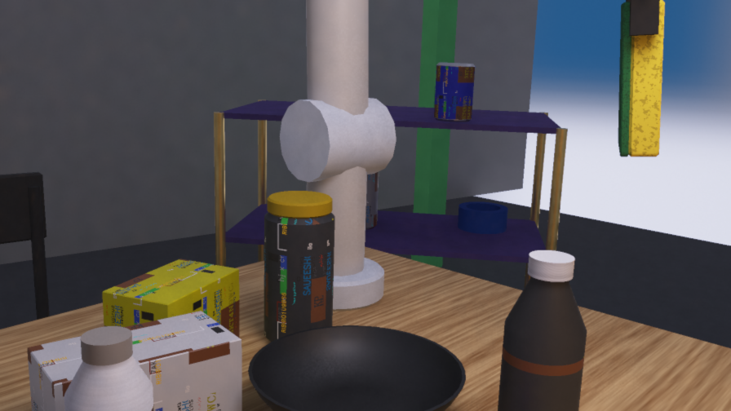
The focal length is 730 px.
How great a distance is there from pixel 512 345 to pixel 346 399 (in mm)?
188

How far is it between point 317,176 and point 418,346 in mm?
235

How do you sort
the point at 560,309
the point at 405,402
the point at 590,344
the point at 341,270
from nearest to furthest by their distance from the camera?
the point at 560,309 < the point at 405,402 < the point at 590,344 < the point at 341,270

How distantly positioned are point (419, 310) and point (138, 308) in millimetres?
333

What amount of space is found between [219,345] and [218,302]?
147mm

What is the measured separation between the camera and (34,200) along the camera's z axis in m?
1.655

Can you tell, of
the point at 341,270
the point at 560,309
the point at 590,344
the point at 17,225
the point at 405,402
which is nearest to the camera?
the point at 560,309

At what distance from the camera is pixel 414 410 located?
60.5 centimetres

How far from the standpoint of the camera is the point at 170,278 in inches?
27.46

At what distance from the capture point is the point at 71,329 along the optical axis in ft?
2.482

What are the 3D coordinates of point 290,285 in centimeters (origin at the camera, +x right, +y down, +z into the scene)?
(-7.3, 7.7, 70.6)

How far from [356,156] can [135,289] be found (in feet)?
0.923

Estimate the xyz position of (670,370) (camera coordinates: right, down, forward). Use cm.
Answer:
(29.7, 16.1, 70.7)

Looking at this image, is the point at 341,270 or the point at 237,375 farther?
the point at 341,270

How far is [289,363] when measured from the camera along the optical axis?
0.645 metres

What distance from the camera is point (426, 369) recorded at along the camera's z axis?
25.36 inches

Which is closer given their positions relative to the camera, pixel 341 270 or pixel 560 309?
pixel 560 309

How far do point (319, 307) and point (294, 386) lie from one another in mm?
109

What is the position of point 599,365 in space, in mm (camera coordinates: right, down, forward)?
(230, 157, 713)

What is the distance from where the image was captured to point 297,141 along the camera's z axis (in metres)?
0.821

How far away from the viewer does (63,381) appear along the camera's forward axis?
49.4cm

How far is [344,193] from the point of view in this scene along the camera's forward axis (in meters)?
0.825

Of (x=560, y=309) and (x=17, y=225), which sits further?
(x=17, y=225)
